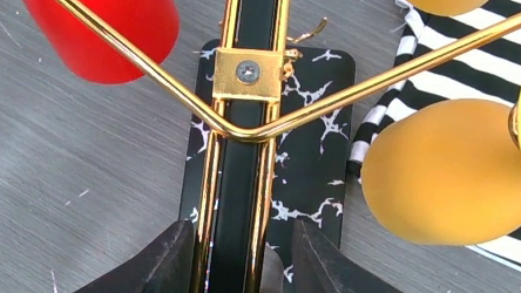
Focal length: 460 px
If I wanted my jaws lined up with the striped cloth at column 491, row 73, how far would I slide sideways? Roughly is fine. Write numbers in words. Right twenty-two centimetres
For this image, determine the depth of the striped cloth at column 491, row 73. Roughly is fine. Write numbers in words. Forty-one centimetres
